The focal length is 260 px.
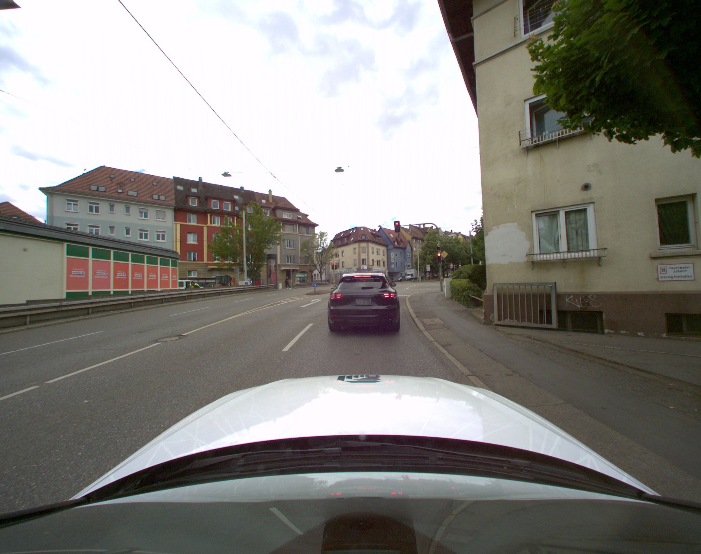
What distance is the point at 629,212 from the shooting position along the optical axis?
5819mm

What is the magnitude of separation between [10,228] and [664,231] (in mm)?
20417

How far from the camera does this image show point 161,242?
42877 mm

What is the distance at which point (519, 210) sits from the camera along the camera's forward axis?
700 cm

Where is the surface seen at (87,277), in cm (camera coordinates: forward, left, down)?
(1309, 1337, 10)

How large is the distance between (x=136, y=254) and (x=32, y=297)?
5752 millimetres

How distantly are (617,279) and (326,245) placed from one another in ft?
152

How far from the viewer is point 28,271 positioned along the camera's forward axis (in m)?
10.7

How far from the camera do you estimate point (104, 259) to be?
1400 cm

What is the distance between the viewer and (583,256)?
6141 millimetres

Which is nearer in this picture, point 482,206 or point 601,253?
point 601,253

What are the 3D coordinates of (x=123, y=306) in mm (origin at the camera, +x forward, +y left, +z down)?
(13045, 11524, 1514)

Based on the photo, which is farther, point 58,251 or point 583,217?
point 58,251

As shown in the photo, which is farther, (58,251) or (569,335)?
(58,251)

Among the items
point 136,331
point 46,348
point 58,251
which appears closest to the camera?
point 46,348

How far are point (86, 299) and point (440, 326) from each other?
47.3 ft

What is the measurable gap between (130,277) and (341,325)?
15749mm

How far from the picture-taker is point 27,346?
254 inches

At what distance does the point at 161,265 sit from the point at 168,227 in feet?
104

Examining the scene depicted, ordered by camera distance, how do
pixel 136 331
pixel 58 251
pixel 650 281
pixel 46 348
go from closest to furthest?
1. pixel 650 281
2. pixel 46 348
3. pixel 136 331
4. pixel 58 251

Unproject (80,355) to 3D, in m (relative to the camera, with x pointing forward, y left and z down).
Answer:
(5.48, 5.73, 1.65)

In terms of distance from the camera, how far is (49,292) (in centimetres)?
1145

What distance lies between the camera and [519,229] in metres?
6.98
